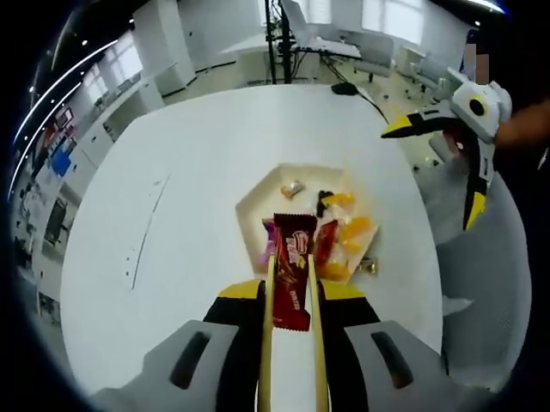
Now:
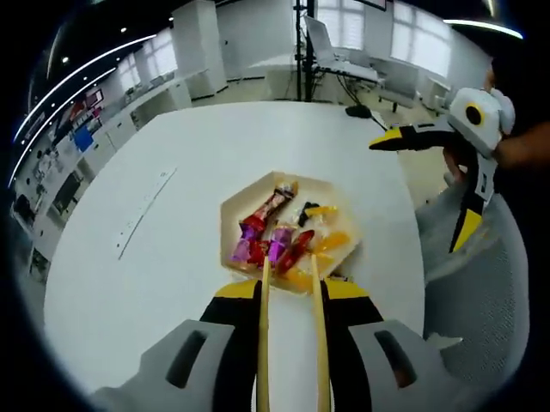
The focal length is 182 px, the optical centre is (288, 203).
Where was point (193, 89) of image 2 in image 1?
[162, 86]
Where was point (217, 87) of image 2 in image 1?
[187, 79]
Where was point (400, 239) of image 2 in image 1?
[409, 215]
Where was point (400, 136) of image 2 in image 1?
[409, 124]
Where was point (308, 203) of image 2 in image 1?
[322, 192]
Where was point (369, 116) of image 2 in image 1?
[357, 92]
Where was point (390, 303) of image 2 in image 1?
[411, 275]
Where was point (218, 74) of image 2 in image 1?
[186, 66]
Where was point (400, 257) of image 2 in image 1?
[412, 232]
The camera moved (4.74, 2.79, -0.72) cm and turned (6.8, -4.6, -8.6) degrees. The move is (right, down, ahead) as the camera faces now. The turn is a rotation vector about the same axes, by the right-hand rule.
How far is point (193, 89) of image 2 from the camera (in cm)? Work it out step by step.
Same point in image 1: (162, 86)
Lens distortion: too large to triangulate
Estimated depth ≈ 315.8 cm
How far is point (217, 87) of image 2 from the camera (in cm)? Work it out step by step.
Same point in image 1: (187, 79)
Lens distortion: too large to triangulate
Estimated depth ≈ 340.5 cm
